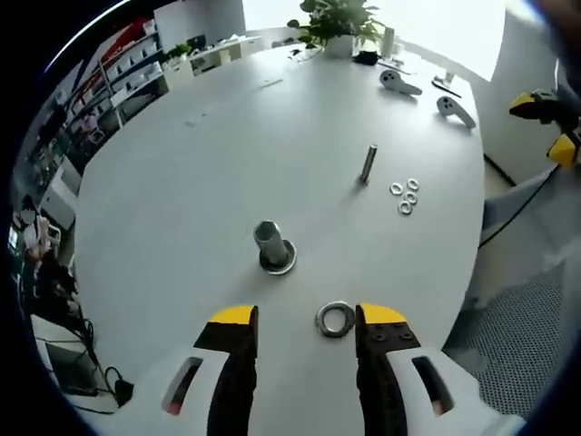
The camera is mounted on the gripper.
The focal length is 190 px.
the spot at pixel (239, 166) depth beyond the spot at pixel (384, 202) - 3.9 centimeters
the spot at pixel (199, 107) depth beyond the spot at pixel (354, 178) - 15.9 centimeters
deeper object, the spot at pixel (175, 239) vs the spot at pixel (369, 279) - the spot at pixel (175, 239)
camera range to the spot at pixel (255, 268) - 18.9 centimeters
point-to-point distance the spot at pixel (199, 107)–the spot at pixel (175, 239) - 40.7 centimeters
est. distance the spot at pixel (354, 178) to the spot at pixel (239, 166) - 16.4 centimeters
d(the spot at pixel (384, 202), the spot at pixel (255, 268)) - 17.0 centimeters
